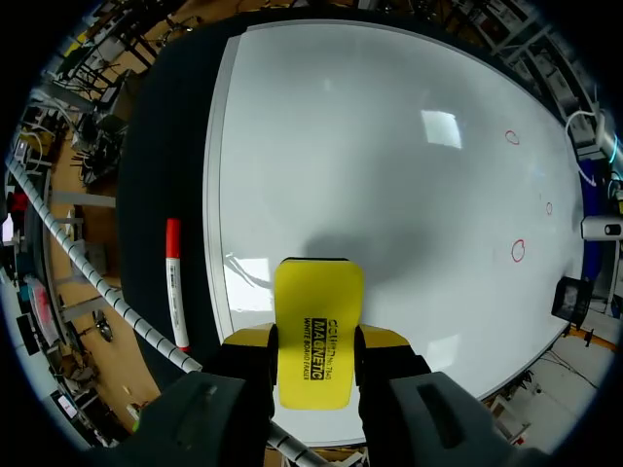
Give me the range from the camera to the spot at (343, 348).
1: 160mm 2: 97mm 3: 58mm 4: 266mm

2

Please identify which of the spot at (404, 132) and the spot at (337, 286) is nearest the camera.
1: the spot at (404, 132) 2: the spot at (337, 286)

2

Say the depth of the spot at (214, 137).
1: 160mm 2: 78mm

1

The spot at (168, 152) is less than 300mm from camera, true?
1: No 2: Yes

2

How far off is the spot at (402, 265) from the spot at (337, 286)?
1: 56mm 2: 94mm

2

